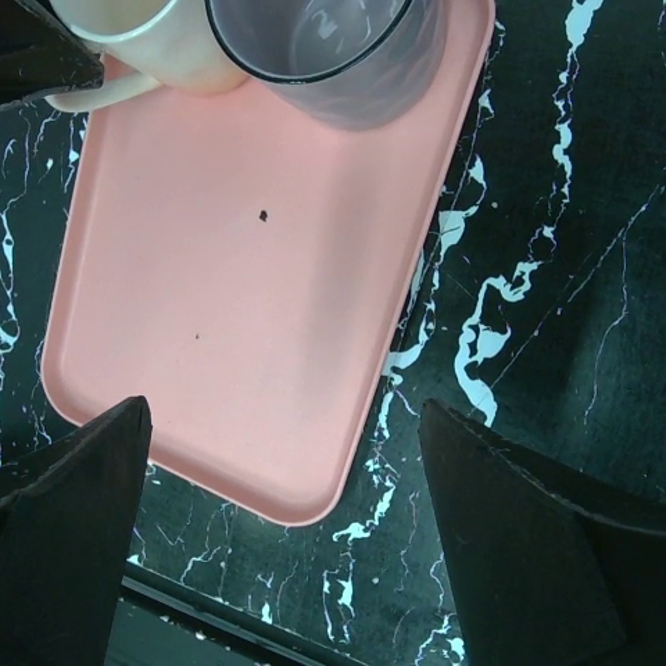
Compared with the jaws, the mug at column 354, row 63 is off to the right.
The approach depth from the fingertips to the mug at column 354, row 63 is about 127 mm.
The left-right offset of the pink tray at column 249, row 325 with respect to the end effector is 22 mm to the left.
The depth of the pink tray at column 249, row 325 is 319 mm.
